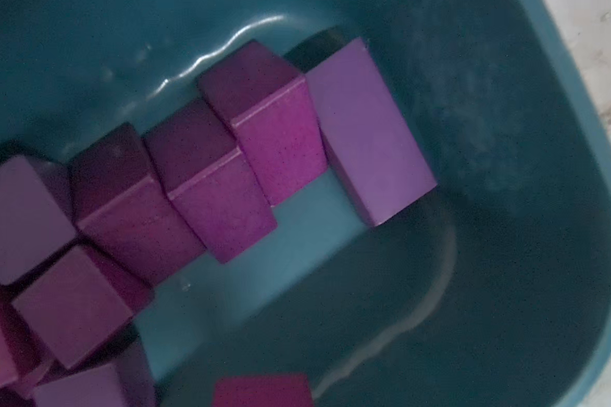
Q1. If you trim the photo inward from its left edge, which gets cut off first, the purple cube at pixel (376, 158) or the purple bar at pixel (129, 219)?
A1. The purple bar

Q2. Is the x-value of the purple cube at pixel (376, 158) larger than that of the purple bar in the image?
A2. Yes

